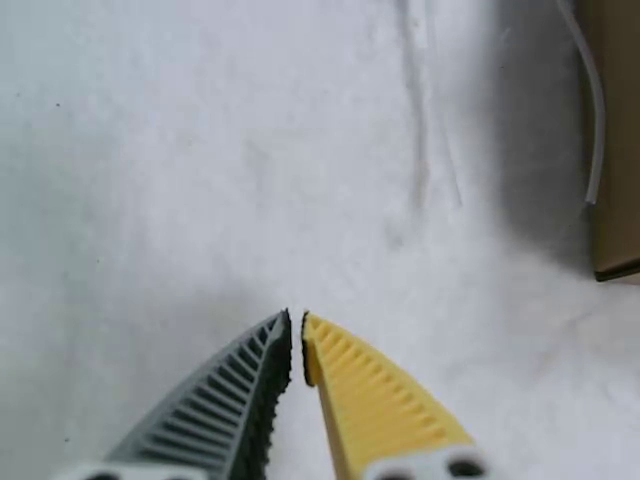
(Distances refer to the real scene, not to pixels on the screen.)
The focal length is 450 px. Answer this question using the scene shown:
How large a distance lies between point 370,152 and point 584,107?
84 millimetres

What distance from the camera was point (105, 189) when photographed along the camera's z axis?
174 mm

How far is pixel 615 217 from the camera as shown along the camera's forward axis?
0.485ft

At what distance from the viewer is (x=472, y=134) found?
0.171 metres

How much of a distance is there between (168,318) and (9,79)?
125mm

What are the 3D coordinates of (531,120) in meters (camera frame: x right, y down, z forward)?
(0.079, -0.046, 0.171)

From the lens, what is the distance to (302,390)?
15.7 cm

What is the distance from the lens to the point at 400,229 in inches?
6.43

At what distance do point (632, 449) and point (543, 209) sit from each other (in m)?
0.083

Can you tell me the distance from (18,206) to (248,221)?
3.52 inches

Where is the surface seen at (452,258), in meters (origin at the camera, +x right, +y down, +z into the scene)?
(0.047, 0.006, 0.160)

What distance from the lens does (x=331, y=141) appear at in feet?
0.569

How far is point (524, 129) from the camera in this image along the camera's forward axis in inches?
6.71

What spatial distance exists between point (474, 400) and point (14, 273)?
0.555 feet

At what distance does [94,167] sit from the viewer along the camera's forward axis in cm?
17.6

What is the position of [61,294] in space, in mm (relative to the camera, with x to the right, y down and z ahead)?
(-94, 19, 165)

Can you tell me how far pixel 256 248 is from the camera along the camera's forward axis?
0.165 meters

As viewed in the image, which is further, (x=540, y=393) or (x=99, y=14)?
(x=99, y=14)

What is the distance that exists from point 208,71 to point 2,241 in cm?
10.2
